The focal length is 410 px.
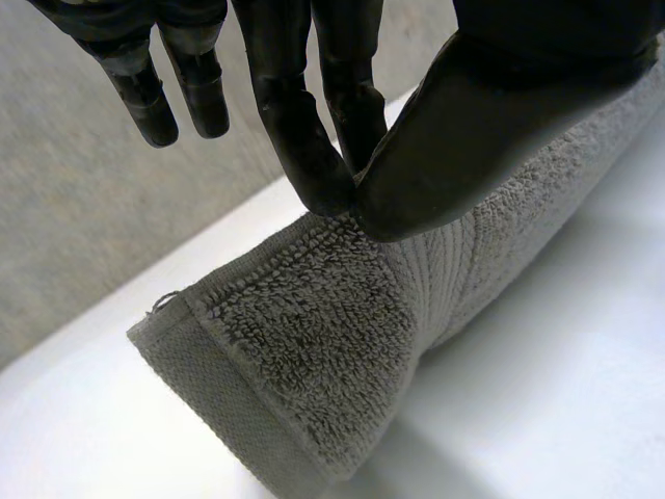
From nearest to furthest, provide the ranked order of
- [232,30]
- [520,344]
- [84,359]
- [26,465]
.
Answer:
[520,344]
[26,465]
[84,359]
[232,30]

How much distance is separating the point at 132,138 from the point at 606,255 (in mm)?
647

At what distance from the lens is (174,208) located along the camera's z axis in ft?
2.276

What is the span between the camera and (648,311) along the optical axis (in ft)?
0.726

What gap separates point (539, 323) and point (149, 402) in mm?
329

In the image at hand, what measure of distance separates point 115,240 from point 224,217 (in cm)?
18.0

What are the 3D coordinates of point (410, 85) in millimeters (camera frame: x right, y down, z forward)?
(167, -362, 879)

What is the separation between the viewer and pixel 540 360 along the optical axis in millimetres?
227

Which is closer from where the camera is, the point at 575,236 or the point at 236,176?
the point at 575,236

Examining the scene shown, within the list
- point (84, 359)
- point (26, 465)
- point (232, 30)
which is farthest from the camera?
point (232, 30)

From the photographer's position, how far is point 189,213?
70.9 centimetres

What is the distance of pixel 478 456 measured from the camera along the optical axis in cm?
20.1

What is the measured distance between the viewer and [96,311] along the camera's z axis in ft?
2.104

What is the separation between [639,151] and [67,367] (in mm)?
654

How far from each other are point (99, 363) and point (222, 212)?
0.338m

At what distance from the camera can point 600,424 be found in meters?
0.188

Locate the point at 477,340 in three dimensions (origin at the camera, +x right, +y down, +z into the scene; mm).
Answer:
(89, 54, 252)

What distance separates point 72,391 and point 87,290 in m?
0.252

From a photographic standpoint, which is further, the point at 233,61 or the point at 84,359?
the point at 233,61

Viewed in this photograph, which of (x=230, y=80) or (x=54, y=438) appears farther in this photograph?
(x=230, y=80)

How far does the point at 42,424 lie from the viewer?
1.386 feet

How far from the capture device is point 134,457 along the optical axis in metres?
0.318

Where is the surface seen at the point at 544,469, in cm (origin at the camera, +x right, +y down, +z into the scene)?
(9.6, 9.8, 18.3)
